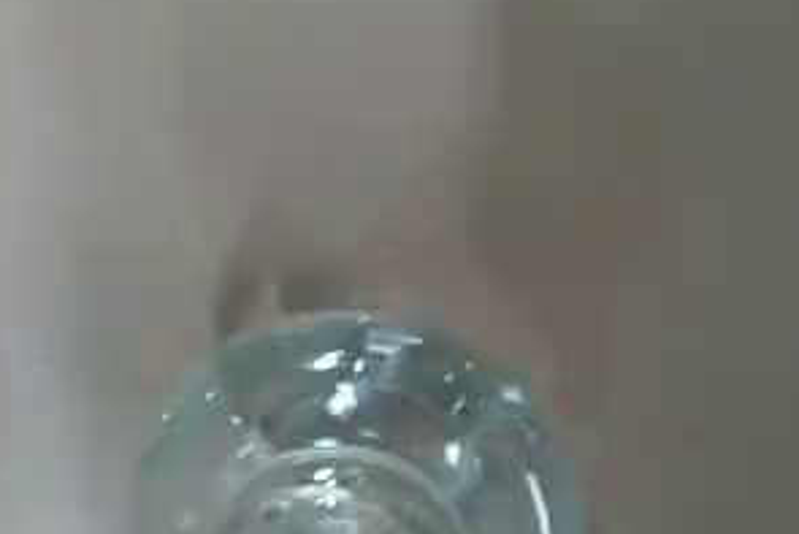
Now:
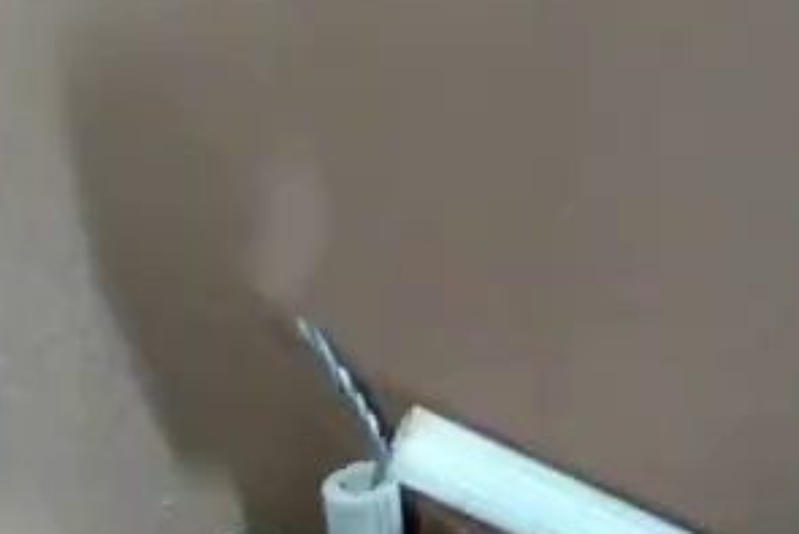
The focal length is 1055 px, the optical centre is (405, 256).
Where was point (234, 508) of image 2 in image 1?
out of view
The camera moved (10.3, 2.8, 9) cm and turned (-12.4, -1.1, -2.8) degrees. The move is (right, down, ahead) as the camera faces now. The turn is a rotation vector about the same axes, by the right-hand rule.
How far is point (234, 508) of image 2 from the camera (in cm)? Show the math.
In image 1: out of view, so can't triangulate
Depth by eye ≈ 16.1 cm
